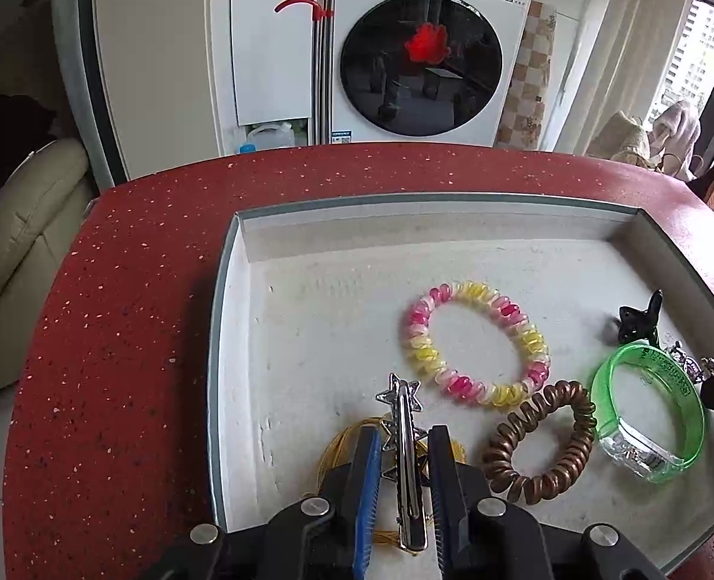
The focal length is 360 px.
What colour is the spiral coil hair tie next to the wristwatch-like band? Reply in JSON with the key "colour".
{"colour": "brown"}
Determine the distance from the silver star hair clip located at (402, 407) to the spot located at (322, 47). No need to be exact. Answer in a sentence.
Between the silver star hair clip located at (402, 407) and the spot located at (322, 47), the distance is 34 inches.
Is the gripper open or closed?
Mostly closed, around a hair clip
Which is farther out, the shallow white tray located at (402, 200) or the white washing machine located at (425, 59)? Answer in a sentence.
Of the shallow white tray located at (402, 200) and the white washing machine located at (425, 59), the one with the larger depth is the white washing machine.
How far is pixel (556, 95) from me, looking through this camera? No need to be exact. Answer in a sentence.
Pixel (556, 95) sits 44 inches from the camera.
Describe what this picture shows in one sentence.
A gripper holds a silver star hair clip over a shallow white tray of hair ties, a beaded bracelet and a green band, on a speckled red surface with a washing machine in the background.
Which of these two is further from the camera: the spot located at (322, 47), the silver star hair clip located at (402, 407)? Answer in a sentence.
Of the spot located at (322, 47) and the silver star hair clip located at (402, 407), the camera is farther from the spot located at (322, 47).
